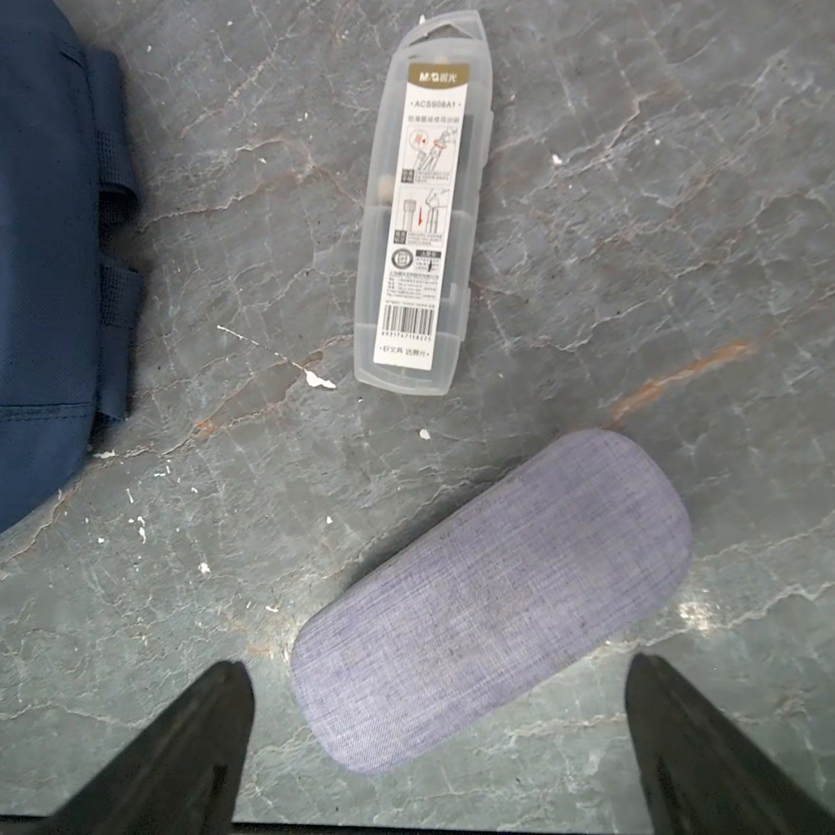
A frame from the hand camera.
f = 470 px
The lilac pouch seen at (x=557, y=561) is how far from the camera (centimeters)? 15.3
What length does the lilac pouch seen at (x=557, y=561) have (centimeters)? 15.6
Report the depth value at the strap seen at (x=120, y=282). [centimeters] 21.7
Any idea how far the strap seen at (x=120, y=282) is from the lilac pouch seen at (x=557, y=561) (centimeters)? 22.2
